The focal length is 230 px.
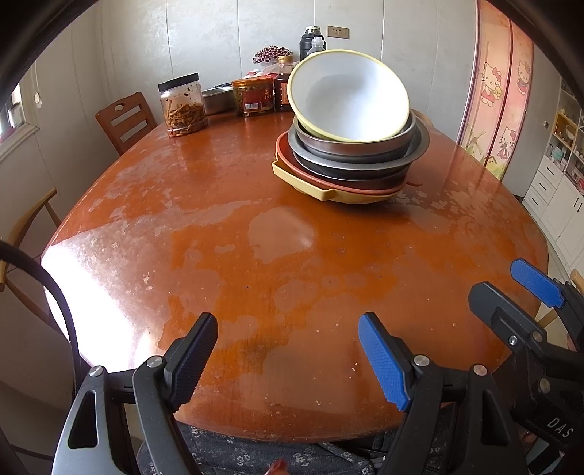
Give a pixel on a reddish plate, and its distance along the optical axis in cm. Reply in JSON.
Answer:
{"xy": [292, 164], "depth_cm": 20.1}

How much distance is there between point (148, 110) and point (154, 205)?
1277 millimetres

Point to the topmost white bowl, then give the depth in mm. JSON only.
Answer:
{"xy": [350, 99], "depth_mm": 190}

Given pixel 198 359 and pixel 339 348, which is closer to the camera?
pixel 198 359

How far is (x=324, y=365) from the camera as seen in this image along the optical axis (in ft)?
0.389

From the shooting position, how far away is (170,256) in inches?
6.94

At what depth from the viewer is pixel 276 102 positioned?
465mm

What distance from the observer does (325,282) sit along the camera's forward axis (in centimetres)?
15.7

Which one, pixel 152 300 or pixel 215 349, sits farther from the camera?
pixel 152 300

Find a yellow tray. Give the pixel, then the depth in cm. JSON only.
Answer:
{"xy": [329, 194], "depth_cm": 18.4}

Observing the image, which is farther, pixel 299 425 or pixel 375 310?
pixel 375 310

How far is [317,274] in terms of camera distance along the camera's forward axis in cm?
16.2

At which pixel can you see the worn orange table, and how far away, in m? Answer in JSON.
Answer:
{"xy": [226, 234], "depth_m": 0.191}

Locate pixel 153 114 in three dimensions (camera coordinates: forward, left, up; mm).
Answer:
(988, 843, 866)

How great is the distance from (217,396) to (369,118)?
10.23 inches

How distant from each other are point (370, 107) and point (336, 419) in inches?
10.31

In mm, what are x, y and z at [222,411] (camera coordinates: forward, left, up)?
(100, 38, -88)

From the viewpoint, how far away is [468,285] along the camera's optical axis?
149 millimetres

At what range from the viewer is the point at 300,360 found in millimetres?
121

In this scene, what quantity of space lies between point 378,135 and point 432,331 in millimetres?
166

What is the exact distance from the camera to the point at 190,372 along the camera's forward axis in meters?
0.075
